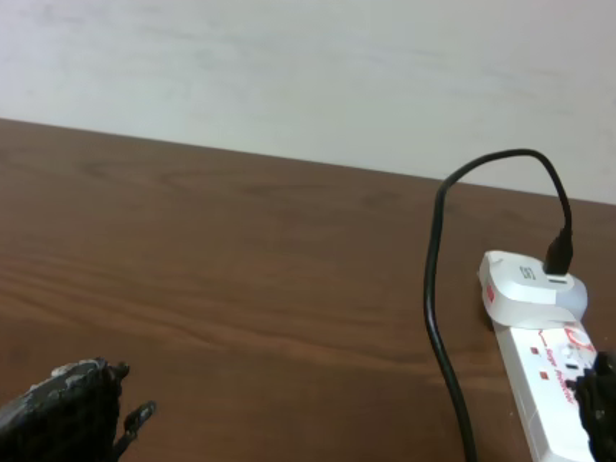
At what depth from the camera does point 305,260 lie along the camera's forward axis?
1.406ft

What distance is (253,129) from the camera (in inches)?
24.40

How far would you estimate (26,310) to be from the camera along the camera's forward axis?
1.169 ft

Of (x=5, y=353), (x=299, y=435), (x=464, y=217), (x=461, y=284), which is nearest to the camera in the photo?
(x=299, y=435)

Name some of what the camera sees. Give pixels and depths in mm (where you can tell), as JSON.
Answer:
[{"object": "cable", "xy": [431, 306]}, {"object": "socket", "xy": [546, 392], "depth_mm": 279}]

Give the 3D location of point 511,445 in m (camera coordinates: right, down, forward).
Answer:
(0.123, 0.129, 0.270)

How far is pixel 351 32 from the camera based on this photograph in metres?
0.54

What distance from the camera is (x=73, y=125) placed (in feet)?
2.14

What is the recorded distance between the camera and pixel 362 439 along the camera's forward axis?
0.27 metres

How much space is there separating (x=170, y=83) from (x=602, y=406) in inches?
24.16

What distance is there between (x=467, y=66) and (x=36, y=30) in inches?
20.80

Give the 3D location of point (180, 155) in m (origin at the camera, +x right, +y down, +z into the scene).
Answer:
(-0.164, -0.098, 0.619)

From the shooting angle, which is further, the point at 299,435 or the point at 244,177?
the point at 244,177

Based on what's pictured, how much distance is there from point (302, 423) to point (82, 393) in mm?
216

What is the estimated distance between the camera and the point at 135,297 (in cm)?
37.4

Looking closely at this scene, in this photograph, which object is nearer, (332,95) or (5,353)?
(5,353)

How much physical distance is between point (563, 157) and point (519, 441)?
1.396 feet

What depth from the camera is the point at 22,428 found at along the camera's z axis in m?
0.07
